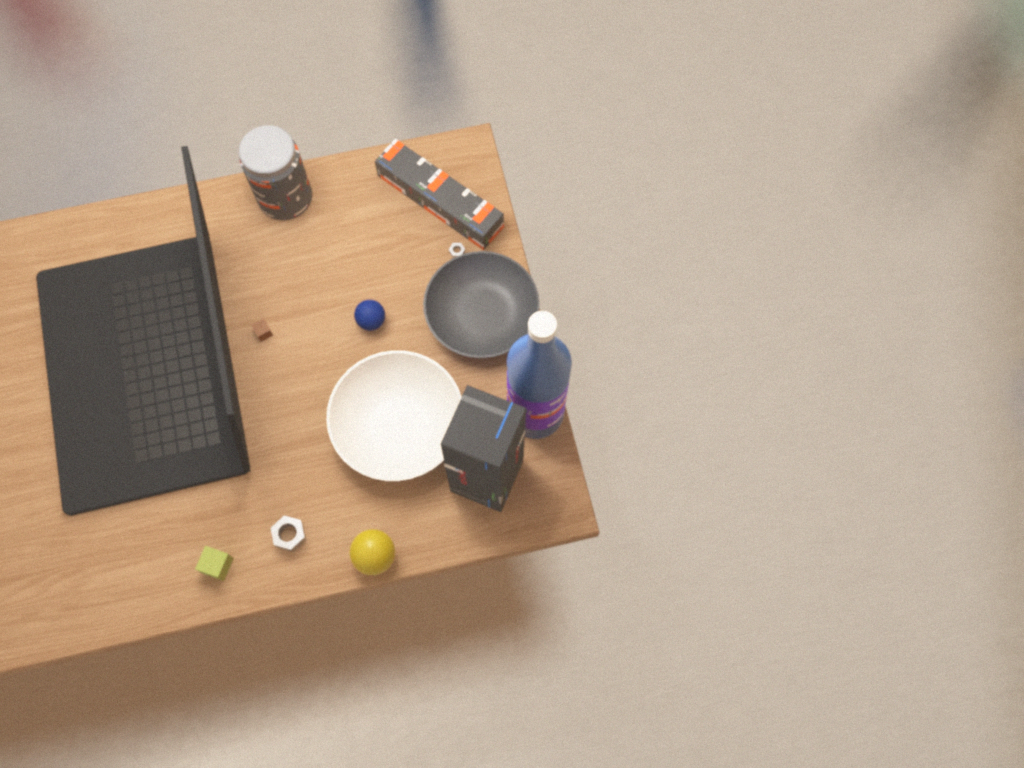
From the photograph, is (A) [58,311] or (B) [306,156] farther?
(B) [306,156]

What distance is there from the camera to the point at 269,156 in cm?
140.4

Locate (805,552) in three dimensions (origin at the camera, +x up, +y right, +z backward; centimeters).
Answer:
(-32.2, 56.1, -203.5)

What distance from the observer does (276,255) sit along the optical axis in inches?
59.09

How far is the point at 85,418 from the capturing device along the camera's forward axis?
1.406 meters

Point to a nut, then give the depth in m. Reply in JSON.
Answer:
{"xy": [281, 527], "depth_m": 1.356}

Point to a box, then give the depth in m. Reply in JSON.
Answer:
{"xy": [439, 194], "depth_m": 1.487}

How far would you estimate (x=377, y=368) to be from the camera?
141.0 cm

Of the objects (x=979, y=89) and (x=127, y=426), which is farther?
(x=979, y=89)

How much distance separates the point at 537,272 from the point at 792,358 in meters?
0.553

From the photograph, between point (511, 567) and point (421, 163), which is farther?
point (511, 567)

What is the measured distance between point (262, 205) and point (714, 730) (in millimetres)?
1212

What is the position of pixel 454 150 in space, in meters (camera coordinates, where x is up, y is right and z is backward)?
(0.342, -0.084, -1.559)

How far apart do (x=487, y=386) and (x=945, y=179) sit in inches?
54.46

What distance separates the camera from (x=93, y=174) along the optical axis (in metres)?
2.308

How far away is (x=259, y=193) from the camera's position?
1.451 m

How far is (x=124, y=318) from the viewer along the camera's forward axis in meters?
1.455

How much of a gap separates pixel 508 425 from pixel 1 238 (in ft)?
2.715

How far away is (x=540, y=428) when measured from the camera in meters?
1.368
